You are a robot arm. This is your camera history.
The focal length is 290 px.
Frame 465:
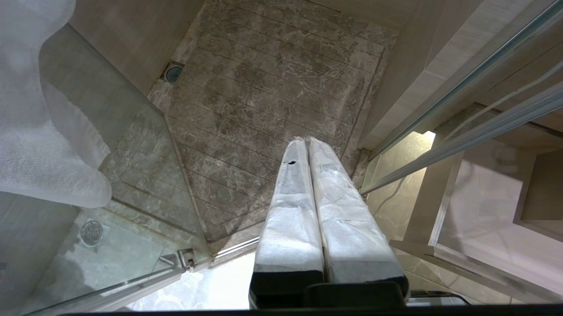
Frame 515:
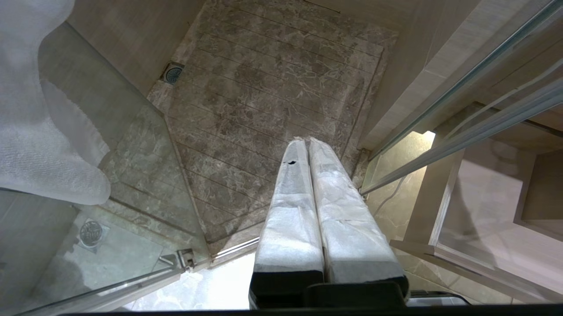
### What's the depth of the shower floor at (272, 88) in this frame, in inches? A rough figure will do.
roughly 44 inches

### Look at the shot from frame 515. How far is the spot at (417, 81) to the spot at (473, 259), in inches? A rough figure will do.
roughly 19 inches

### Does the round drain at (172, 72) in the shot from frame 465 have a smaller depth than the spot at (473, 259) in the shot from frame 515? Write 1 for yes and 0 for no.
0

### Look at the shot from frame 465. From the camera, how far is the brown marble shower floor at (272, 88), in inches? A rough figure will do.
roughly 44 inches

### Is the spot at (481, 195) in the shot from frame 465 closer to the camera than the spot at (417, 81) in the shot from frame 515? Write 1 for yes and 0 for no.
0

